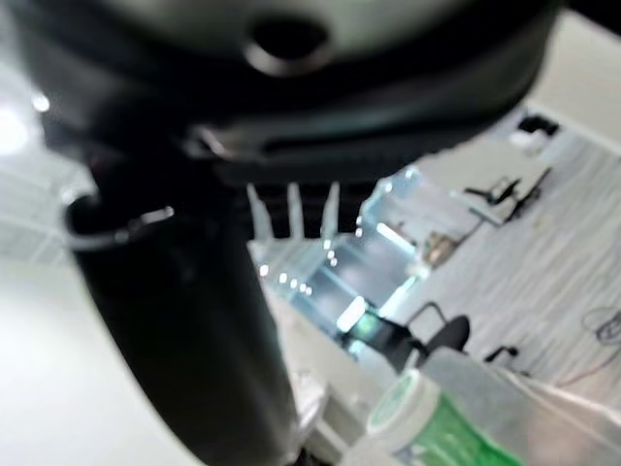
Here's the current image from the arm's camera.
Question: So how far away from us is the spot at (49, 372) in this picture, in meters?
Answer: about 1.297m

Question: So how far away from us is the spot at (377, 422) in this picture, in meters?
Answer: about 0.219m

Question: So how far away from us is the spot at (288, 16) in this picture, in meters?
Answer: about 0.038m

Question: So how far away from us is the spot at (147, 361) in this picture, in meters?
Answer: about 0.066m

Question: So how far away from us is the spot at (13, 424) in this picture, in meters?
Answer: about 1.043m

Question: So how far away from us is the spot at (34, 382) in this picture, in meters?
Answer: about 1.226m

